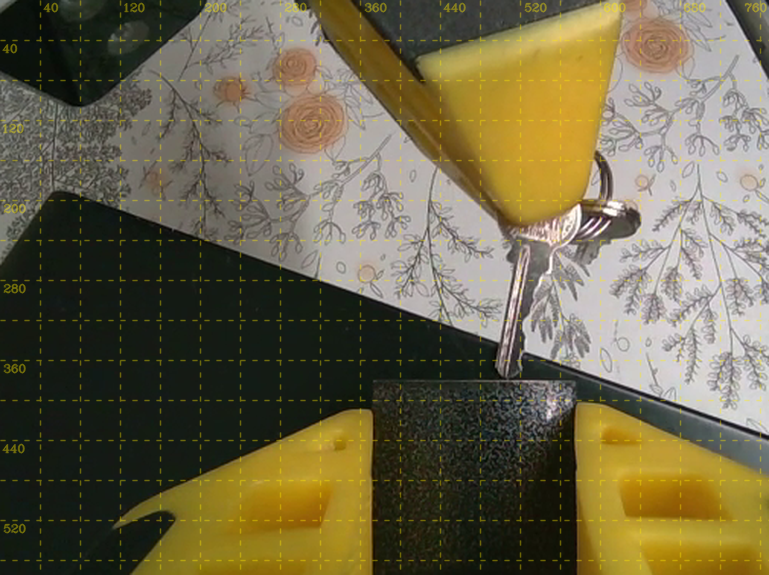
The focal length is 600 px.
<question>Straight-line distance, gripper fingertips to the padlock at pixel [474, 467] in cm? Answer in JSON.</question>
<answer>{"answer_cm": 1.0}</answer>
